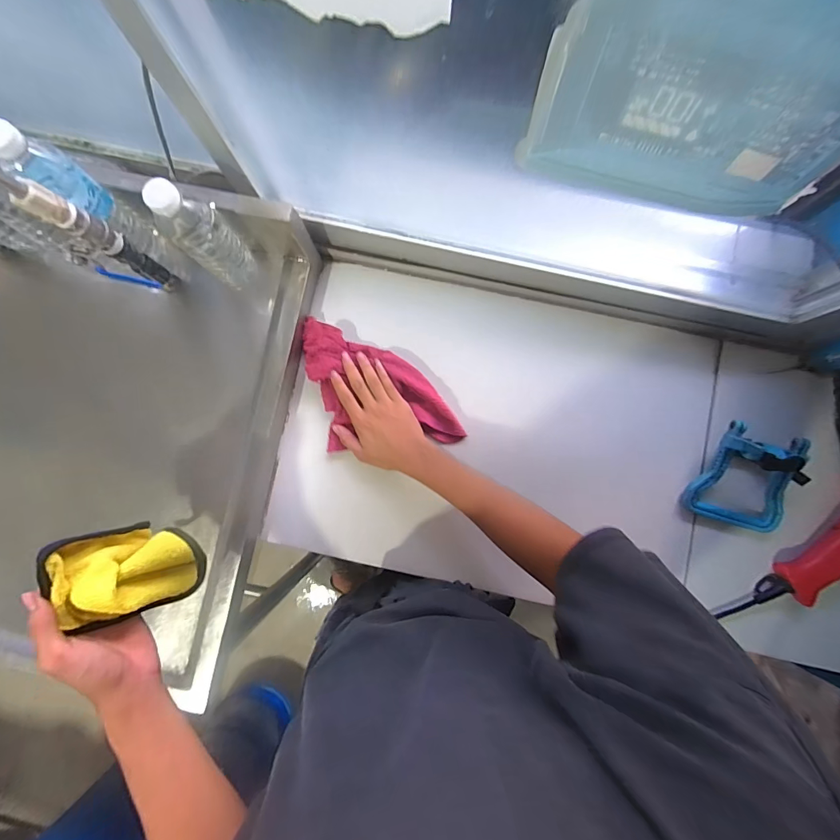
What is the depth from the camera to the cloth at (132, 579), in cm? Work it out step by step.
Edge pixels: (42, 597), (199, 544)
Actual size across the line of sight ≈ 17.3 cm
Size in the image = √((199 − 42)² + (597 − 544)²) = 166 px
Focal length ≈ 410 px
Distance from the camera = focal length × actual size ÷ size in the image = 410 × 17.3 ÷ 166 = 42.7 cm
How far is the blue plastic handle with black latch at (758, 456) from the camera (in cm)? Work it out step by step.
Edge pixels: (682, 507), (809, 441)
Actual size across the line of sight ≈ 19.5 cm
Size in the image = √((809 − 682)² + (507 − 441)²) = 143 px
Distance from the camera = focal length × actual size ÷ size in the image = 410 × 19.5 ÷ 143 = 55.9 cm
